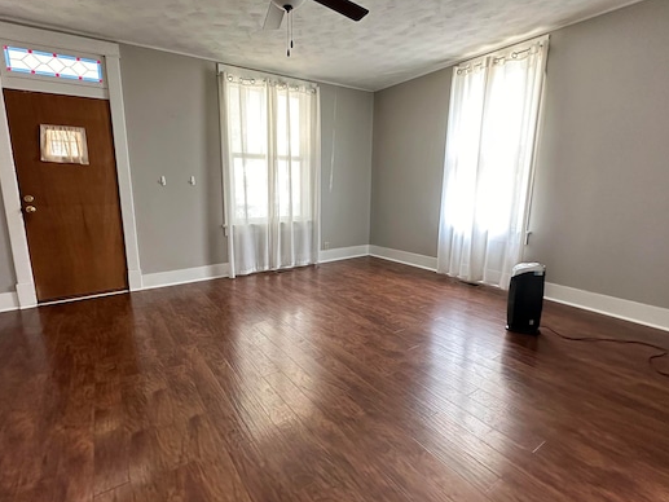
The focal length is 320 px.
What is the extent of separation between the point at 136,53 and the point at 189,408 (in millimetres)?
3759

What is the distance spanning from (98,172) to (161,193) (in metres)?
0.64

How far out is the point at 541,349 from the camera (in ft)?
8.50

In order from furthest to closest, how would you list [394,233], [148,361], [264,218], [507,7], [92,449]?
[394,233]
[264,218]
[507,7]
[148,361]
[92,449]

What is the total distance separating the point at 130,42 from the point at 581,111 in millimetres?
4764

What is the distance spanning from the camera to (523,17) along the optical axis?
9.99 ft

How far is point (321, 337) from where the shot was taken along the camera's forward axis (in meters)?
2.74

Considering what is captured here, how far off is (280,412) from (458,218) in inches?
137

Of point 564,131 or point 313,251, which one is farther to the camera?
point 313,251

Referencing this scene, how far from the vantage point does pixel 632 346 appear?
2.67 meters

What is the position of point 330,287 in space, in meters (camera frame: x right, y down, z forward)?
(-0.06, 0.46, 4.06)

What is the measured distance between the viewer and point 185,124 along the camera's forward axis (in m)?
3.86

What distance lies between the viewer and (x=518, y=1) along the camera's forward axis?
2.75 meters

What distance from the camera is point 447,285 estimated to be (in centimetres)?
423

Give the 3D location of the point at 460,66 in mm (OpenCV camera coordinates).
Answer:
(1576, -2338, 4112)

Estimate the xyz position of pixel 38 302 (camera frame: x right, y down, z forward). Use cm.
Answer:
(-313, 54, 328)

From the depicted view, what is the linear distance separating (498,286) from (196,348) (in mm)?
3538

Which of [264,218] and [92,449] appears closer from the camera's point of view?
[92,449]

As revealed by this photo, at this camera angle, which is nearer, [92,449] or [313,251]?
[92,449]

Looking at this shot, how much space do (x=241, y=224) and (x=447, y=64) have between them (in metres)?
3.48

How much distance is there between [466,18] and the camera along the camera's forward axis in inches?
119

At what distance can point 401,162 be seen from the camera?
17.0ft

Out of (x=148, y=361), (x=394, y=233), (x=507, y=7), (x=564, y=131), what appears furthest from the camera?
(x=394, y=233)
